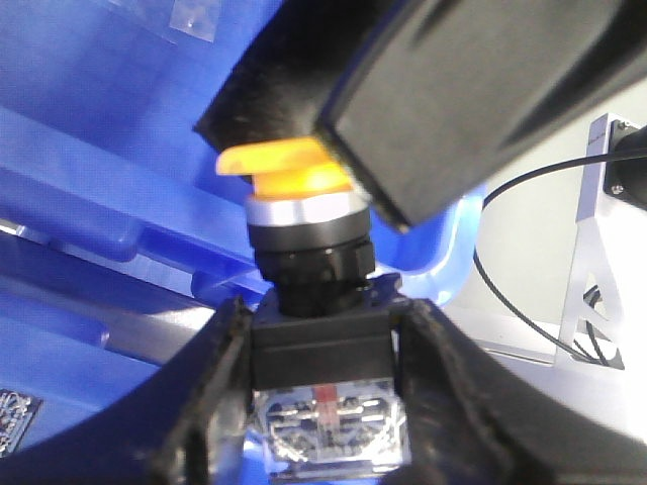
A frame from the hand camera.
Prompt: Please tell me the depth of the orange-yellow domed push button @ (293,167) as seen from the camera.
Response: Maybe 4.1 inches.

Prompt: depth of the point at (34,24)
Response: The point at (34,24) sits about 13.0 inches away.

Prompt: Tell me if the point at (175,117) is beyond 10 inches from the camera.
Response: Yes.

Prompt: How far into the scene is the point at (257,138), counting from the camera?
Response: 4.2 inches.

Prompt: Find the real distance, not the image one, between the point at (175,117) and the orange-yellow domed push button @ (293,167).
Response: It comes to 10.6 inches.

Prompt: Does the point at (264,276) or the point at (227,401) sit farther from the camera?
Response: It's the point at (264,276).

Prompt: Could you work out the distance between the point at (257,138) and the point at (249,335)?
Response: It's about 1.6 inches.

